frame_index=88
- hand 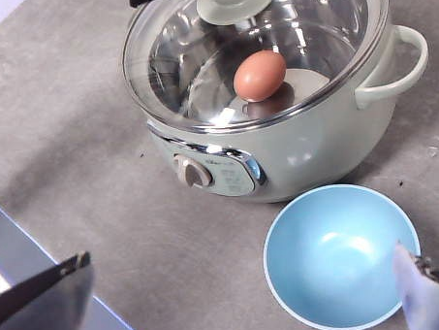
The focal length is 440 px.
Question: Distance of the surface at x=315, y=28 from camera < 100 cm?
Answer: Yes

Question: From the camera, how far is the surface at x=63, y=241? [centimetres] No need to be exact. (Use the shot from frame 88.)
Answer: 51 cm.

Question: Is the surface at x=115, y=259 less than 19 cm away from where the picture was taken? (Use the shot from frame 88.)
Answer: No

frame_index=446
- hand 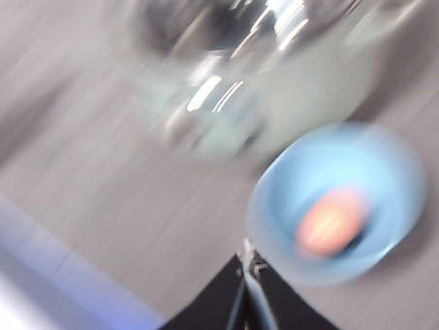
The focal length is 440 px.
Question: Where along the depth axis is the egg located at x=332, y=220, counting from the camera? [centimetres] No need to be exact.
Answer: That's 34 cm.

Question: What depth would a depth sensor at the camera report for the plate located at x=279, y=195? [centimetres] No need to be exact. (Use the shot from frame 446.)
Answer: It's about 37 cm away.

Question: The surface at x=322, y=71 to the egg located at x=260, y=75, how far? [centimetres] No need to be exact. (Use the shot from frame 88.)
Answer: approx 9 cm

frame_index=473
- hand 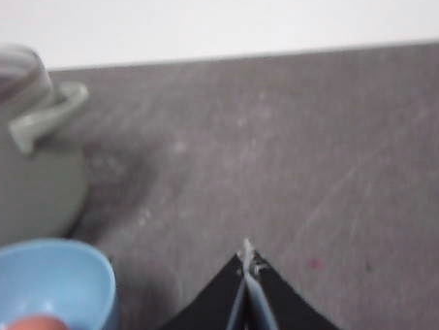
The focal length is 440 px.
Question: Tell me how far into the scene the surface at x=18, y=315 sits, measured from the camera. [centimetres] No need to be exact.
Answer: Somewhere near 28 cm.

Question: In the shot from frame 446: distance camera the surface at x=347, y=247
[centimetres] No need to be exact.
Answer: The camera is 35 cm from the surface at x=347, y=247.

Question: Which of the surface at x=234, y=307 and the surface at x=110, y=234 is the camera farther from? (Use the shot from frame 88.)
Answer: The surface at x=110, y=234.

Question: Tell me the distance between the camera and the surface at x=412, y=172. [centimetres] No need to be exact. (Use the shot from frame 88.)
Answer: Looks like 40 cm.

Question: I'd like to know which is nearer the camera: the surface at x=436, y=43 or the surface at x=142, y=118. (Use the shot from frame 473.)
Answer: Should be the surface at x=142, y=118.

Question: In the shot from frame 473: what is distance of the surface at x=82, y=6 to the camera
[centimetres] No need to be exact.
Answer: Around 79 cm.

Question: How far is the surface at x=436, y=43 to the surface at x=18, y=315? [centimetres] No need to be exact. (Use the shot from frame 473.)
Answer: Looks like 69 cm.

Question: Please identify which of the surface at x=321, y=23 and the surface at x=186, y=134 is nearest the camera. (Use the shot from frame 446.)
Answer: The surface at x=321, y=23 is nearer.

